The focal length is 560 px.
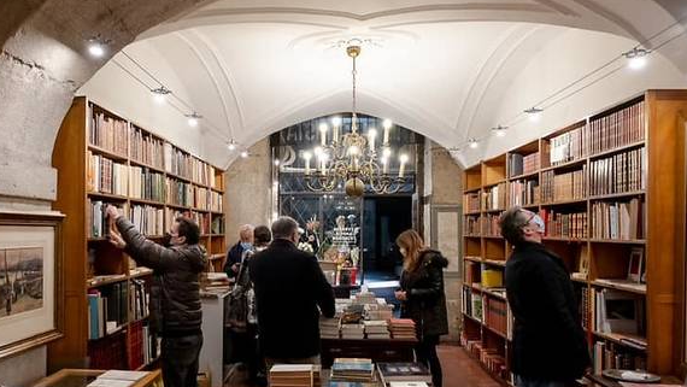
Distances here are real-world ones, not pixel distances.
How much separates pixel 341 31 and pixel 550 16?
1.94m

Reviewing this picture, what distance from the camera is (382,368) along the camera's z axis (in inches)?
134

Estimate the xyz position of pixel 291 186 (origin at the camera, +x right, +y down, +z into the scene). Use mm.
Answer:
(-928, -126, 9855)

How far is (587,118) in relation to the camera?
4675 millimetres

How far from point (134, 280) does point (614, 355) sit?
3830 mm

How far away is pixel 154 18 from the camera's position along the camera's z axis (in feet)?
10.0

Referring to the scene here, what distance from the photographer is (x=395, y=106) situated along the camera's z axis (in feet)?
25.9

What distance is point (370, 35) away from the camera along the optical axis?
543 centimetres

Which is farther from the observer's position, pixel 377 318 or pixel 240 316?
pixel 240 316

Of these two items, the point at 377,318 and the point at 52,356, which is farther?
the point at 377,318

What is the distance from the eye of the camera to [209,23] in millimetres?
4243

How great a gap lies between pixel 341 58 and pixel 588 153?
2.86 m

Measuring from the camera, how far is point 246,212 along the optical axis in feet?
31.0

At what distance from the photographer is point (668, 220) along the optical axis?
12.0 feet

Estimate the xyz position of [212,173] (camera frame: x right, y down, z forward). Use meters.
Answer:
(-1.90, -0.30, 8.05)

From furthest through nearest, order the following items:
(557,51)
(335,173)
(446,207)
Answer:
1. (446,207)
2. (335,173)
3. (557,51)

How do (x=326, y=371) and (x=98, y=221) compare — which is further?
(x=98, y=221)

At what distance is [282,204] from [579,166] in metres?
5.73

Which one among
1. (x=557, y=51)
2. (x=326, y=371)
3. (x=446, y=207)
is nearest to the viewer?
(x=326, y=371)

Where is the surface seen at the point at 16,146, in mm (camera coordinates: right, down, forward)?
(-1557, -225, 2584)

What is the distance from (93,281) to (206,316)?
1805mm

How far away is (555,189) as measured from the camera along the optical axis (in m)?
5.27

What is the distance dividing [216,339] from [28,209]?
3.19 meters
